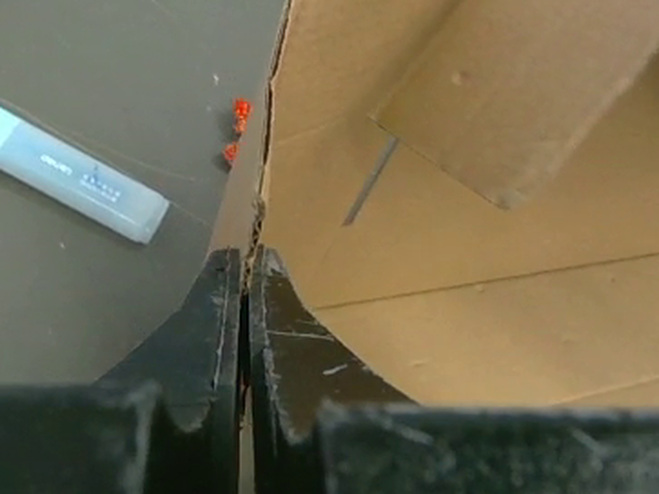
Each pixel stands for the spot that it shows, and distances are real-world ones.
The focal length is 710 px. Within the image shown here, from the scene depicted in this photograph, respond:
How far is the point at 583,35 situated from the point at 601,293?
0.204 meters

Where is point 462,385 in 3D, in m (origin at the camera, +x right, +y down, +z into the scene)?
(0.052, 0.055, 0.300)

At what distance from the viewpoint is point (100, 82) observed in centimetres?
32.1

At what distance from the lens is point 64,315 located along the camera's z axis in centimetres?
27.1

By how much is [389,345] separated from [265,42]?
174mm

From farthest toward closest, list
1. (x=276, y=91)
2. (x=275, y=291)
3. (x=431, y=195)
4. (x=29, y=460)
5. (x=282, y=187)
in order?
(x=431, y=195), (x=282, y=187), (x=276, y=91), (x=275, y=291), (x=29, y=460)

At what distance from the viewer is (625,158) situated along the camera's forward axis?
10.04 inches

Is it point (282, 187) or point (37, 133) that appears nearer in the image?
point (282, 187)

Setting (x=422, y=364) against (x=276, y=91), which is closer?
(x=276, y=91)

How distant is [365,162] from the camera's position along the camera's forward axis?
208 mm

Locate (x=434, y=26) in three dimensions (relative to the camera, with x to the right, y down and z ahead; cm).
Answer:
(2.5, -5.3, 16.8)

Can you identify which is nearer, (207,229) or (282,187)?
(282,187)

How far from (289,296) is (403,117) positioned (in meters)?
0.080

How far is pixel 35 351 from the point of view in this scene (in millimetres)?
262

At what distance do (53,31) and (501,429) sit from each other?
1.114 ft

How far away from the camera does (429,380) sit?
0.970ft

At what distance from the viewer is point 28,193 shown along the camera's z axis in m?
0.285

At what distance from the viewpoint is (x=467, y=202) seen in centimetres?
25.4

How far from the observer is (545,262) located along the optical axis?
318 mm

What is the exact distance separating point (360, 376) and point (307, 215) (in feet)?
0.452

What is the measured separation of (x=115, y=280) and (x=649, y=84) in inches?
7.98

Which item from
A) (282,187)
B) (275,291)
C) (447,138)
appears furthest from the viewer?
(282,187)

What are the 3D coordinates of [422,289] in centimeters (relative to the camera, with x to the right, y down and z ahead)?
(3.7, 1.7, 30.3)
